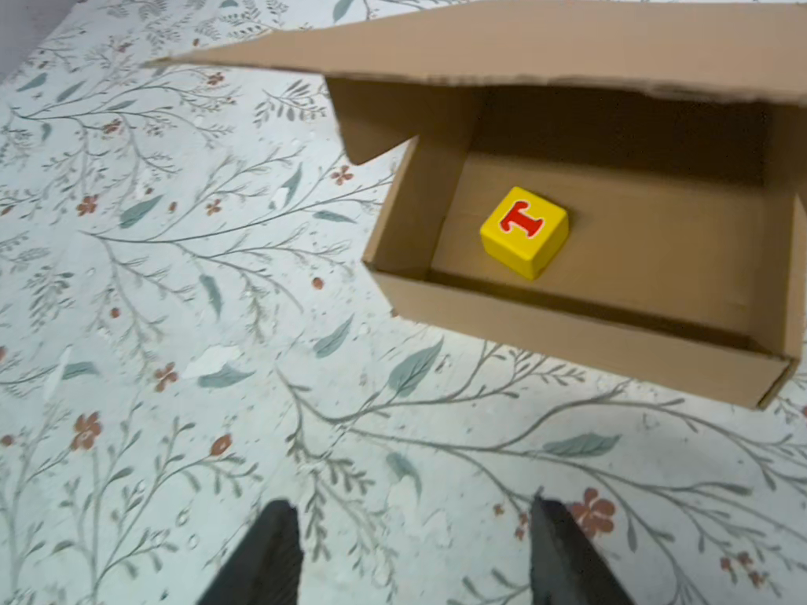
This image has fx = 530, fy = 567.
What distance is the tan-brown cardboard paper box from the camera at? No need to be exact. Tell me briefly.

10 in or so.

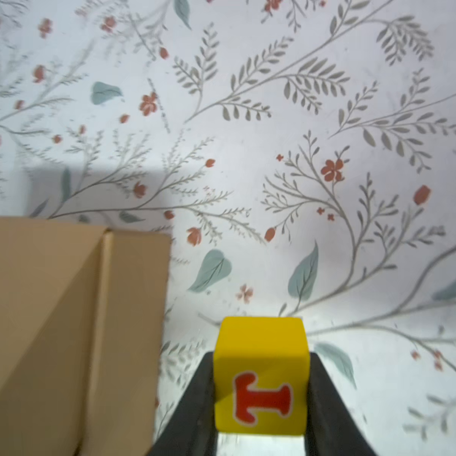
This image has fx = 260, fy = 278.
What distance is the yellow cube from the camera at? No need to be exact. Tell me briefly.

3 in or so.

